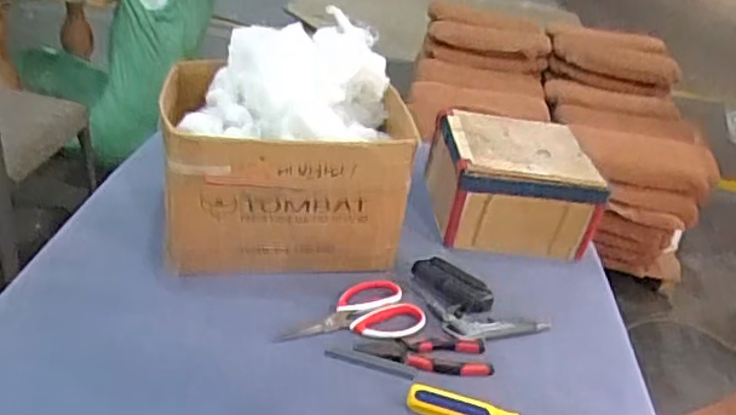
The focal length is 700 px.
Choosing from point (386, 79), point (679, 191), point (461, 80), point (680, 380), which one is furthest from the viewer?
point (461, 80)

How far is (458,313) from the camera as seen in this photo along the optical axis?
871 mm

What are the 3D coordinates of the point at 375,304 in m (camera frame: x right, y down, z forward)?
(0.009, 0.120, 0.861)

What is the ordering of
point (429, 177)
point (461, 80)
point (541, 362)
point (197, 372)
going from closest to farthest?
point (197, 372), point (541, 362), point (429, 177), point (461, 80)

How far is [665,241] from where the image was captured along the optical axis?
2.216 metres

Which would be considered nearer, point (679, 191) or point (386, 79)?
point (386, 79)

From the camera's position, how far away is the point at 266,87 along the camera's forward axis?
3.217 feet

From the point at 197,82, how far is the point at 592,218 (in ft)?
1.930

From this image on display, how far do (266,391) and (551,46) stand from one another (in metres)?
2.048

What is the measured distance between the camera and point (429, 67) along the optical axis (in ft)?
8.448

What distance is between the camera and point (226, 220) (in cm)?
83.9

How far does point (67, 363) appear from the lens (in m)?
0.711

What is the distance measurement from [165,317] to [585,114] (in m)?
1.822

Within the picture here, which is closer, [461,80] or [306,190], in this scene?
[306,190]

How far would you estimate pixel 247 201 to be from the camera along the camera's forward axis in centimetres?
82.7

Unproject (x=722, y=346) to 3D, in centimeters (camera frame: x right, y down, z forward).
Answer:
(96.3, 38.4, 199.1)

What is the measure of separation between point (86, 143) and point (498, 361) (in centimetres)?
184.1

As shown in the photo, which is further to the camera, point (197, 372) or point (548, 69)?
point (548, 69)

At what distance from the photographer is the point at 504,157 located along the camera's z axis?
3.202ft

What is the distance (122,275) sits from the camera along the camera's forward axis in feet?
2.845

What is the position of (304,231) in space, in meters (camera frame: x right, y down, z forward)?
(-0.080, 0.031, 0.872)

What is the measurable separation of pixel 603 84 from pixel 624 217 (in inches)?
22.14

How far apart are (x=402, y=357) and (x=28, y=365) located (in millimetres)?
407
